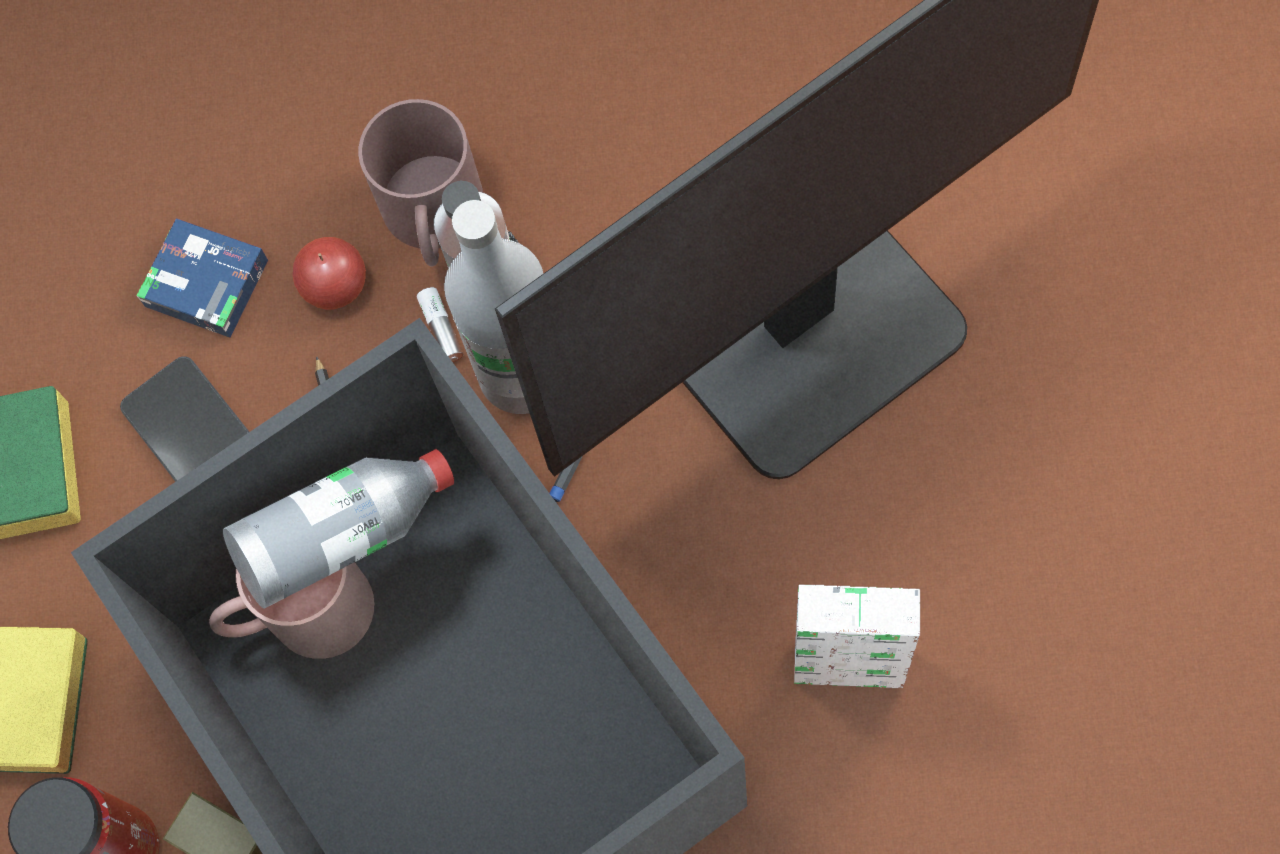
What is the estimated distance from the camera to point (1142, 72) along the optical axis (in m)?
1.74

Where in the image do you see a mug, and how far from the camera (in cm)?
[415,164], 175.1 cm

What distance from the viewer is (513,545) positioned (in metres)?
1.63

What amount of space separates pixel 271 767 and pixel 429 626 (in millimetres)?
166

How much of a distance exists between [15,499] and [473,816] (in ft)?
1.50

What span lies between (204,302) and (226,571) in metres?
0.24

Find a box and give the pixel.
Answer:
[202, 277]

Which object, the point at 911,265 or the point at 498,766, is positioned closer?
the point at 498,766

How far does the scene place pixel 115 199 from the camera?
5.779 feet

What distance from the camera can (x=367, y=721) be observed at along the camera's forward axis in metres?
1.59

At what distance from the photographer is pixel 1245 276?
167.4 cm

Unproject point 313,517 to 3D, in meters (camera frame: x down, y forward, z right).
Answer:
(0.066, 1.458, -0.238)

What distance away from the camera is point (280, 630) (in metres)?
1.52

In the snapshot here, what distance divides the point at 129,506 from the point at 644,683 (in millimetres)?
466

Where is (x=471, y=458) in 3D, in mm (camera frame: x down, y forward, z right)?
(26, 1659, -140)

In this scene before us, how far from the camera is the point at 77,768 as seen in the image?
159.6 centimetres

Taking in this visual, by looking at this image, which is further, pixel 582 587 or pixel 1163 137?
pixel 1163 137

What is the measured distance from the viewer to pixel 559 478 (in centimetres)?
164.1
